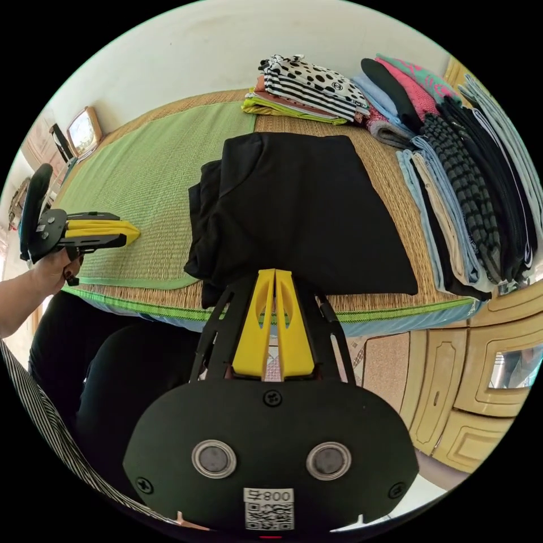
Input: In terms of distance to the camera, which is greater: pixel (325, 162) or pixel (206, 219)?
Output: Pixel (325, 162)
Input: I'd like the distance from the camera to pixel (280, 142).
Output: Roughly 23.8 cm
Input: Straight-line distance, pixel (321, 282) to pixel (149, 242)?
Output: Roughly 26.4 cm
Input: For this image, determine the depth of pixel (156, 250).
Output: Roughly 20.4 cm
Input: Length of the straight line joining pixel (280, 142) and pixel (206, 219)?
Output: Roughly 20.7 cm
Input: the camera and pixel (321, 282) less than 30 cm apart? (Y/N)
Output: Y
